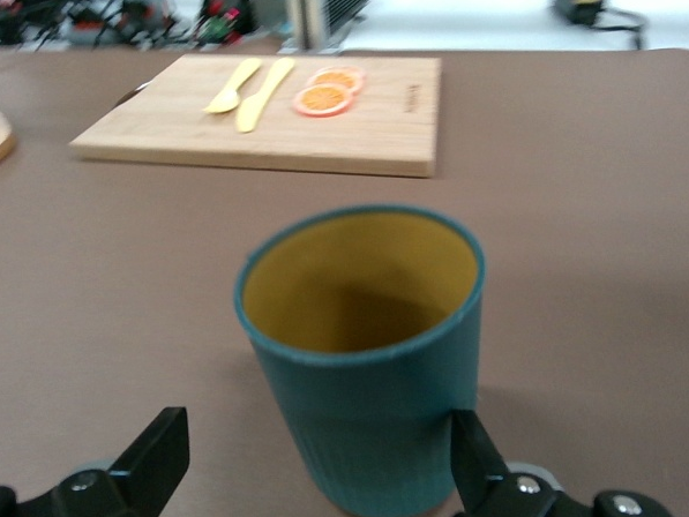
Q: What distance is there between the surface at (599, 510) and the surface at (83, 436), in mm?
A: Roughly 216mm in a straight line.
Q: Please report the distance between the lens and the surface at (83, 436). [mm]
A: 210mm or so.
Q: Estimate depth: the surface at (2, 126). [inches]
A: Roughly 18in.
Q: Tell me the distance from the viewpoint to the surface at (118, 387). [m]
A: I'd estimate 0.23m.
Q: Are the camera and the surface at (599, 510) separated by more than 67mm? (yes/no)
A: Yes
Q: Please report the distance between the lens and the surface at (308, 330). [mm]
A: That's 180mm.
